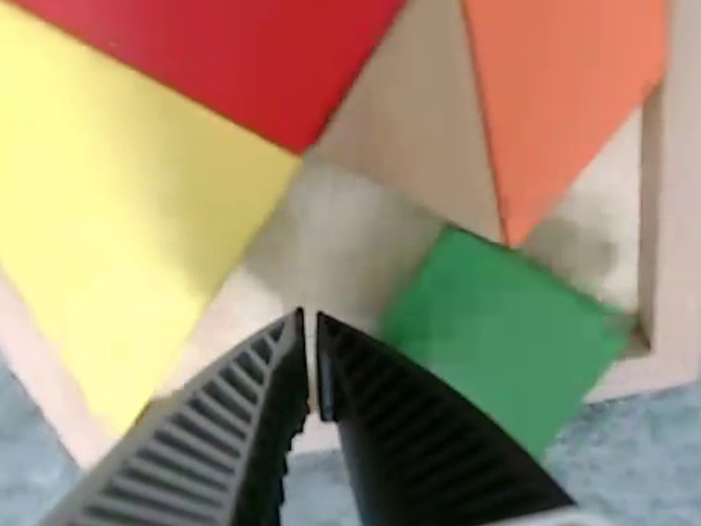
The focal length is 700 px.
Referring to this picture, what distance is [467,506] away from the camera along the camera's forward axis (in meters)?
0.083

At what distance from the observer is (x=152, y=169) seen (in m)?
0.093

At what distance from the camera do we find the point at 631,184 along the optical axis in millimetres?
101

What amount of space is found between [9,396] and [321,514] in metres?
0.070

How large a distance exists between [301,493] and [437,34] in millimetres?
107

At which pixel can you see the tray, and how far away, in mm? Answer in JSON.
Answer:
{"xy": [694, 106], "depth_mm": 87}

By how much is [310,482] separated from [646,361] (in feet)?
0.239

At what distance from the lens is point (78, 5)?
0.261 ft

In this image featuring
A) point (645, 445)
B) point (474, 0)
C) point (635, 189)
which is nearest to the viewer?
point (474, 0)

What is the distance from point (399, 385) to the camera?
10.1cm

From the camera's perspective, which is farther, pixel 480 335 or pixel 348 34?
pixel 480 335

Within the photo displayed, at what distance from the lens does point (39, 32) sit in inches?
3.19

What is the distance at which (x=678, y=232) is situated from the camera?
0.101 meters

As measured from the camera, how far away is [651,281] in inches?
4.29

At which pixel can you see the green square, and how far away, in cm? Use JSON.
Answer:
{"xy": [502, 336], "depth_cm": 11.2}

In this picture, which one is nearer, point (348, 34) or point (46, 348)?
point (348, 34)

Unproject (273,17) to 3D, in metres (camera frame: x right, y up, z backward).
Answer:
(-0.009, 0.029, -0.081)

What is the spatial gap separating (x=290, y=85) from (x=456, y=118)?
0.070ft

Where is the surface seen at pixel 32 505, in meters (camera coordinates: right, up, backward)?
(-0.073, -0.055, -0.165)
